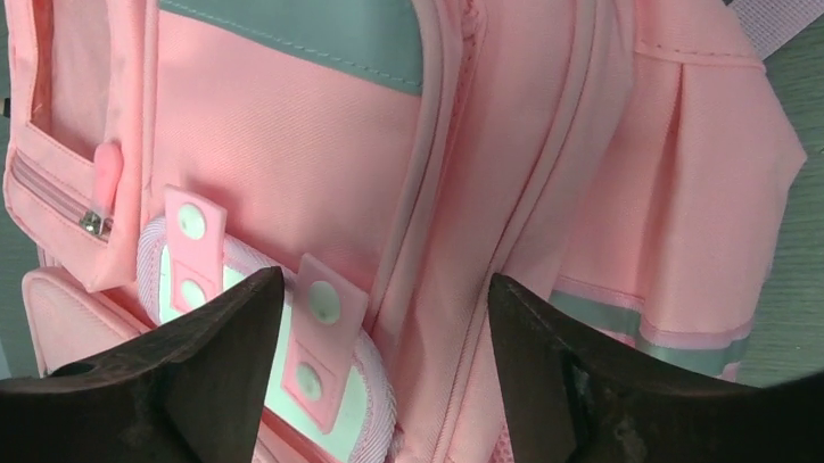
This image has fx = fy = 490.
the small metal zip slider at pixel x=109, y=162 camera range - 19.3 centimetres
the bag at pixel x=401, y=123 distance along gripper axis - 1.9 centimetres
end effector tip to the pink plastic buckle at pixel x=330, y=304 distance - 1.8 centimetres
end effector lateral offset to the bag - Right by 0.5 centimetres
